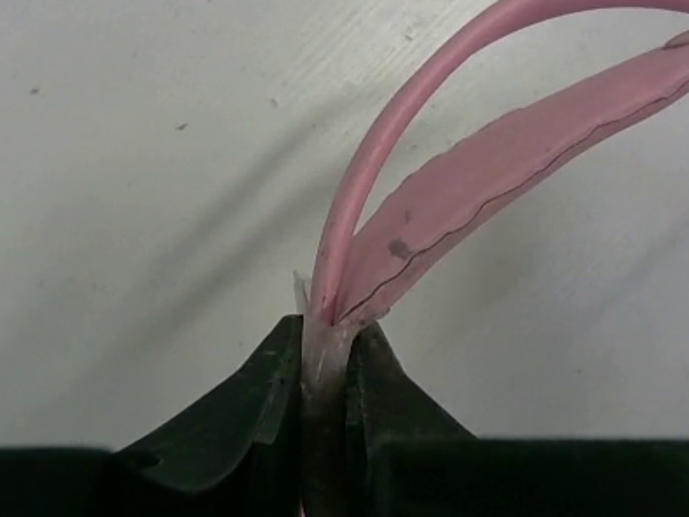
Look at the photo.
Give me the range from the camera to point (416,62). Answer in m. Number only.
0.305

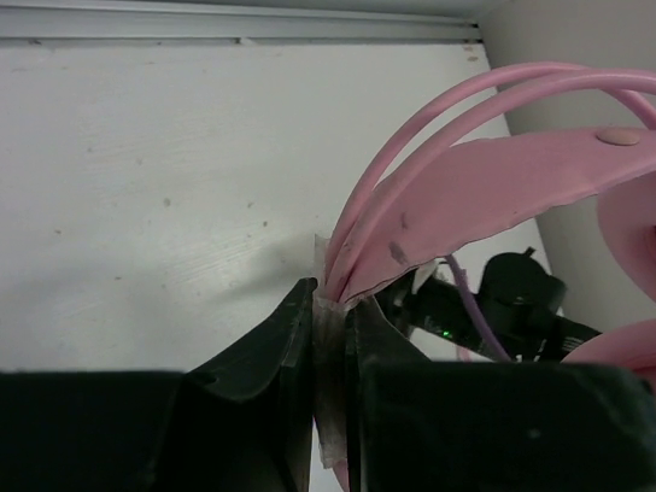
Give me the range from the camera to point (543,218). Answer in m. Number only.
0.850

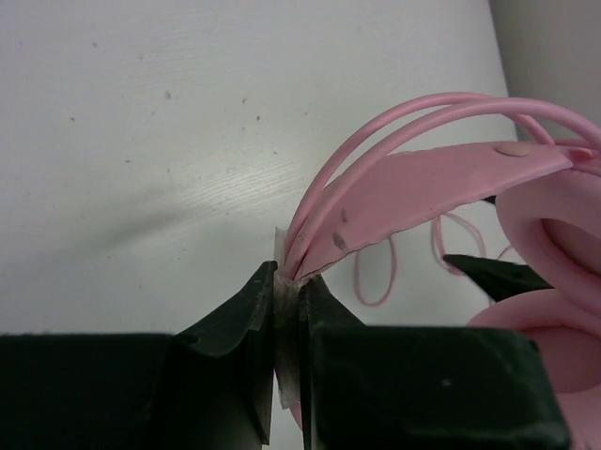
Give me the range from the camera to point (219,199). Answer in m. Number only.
0.427

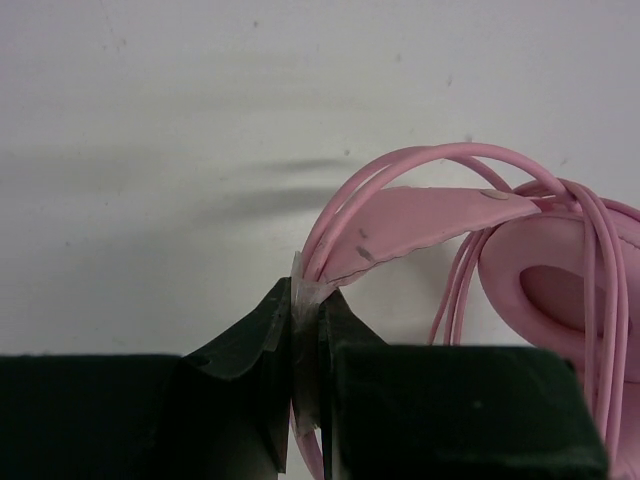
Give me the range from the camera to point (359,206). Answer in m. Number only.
0.136

